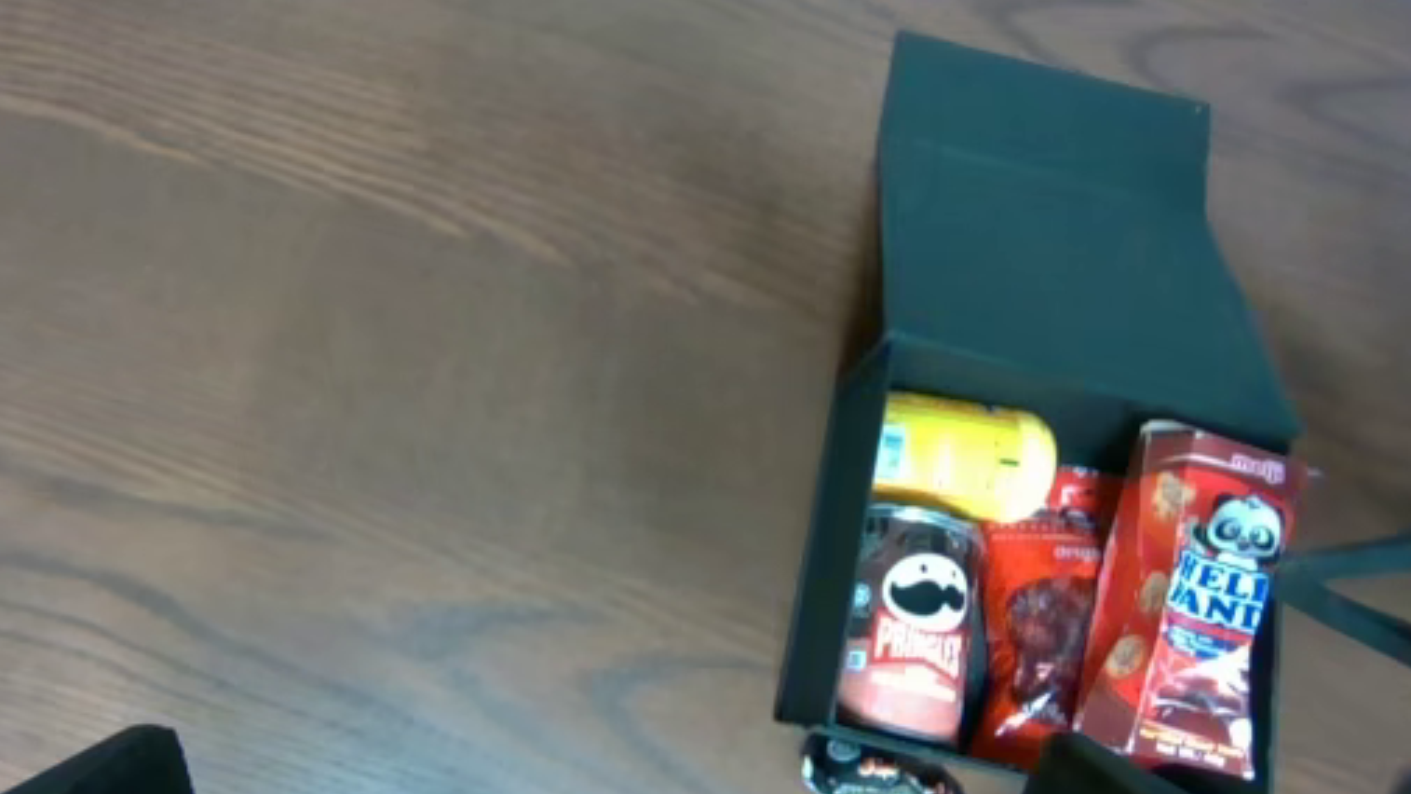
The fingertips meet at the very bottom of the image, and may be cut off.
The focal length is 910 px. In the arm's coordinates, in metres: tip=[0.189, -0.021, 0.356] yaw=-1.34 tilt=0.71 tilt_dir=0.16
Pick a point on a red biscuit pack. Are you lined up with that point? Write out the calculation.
Red biscuit pack: pixel (1202, 521)
Going straight down, the gripper lands at: (543, 710)
Gap right in the picture ≈ 0.289 m
Gap up in the picture ≈ 0.084 m
Picture right, in the arm's axes = (cos(yaw), sin(yaw)) = (cos(-1.34), sin(-1.34)) = (0.229, -0.973)
Picture up, in the arm's axes = (-sin(yaw), cos(yaw)) = (0.973, 0.229)
Move = gap right * picture right + gap up * picture up = 0.289 * (0.229, -0.973) + 0.084 * (0.973, 0.229) = (0.148, -0.262) m
Goal = tip + move = (0.189, -0.021) + (0.148, -0.262) = (0.337, -0.283) m
Distance to move = sqrt(0.148^2 + (-0.262)^2) = 0.301 m
Lined up (within 0.02 m)? 0.301 >= 0.02, so no
